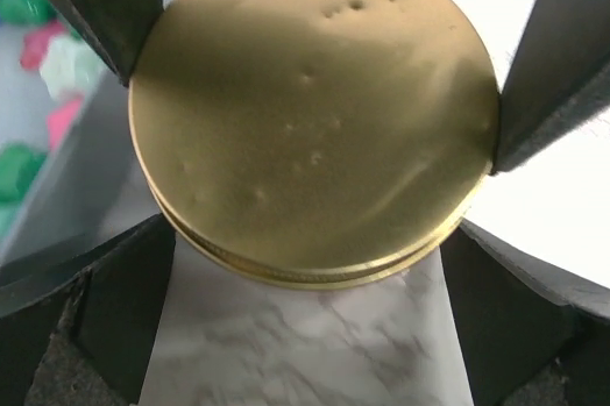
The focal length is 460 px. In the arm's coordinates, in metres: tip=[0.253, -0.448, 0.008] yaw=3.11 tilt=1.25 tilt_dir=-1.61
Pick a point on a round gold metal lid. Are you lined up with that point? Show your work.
Round gold metal lid: pixel (314, 88)
Spot straight below the gripper: (309, 229)
Gap right in the image ≈ 0.001 m
Gap up in the image ≈ 0.017 m
Image right, in the arm's axes = (cos(yaw), sin(yaw)) = (cos(3.11), sin(3.11)) = (-1.000, 0.032)
Image up, in the arm's axes = (-sin(yaw), cos(yaw)) = (-0.032, -1.000)
Move = gap right × image right + gap up × image up = 0.001 × (-1.000, 0.032) + 0.017 × (-0.032, -1.000) = (-0.002, -0.017) m
Goal = tip + move = (0.253, -0.448) + (-0.002, -0.017) = (0.251, -0.465) m
Length of the move = √((-0.002)² + (-0.017)²) = 0.017 m
Lined up (within 0.02 m)? 0.017 < 0.02, so yes
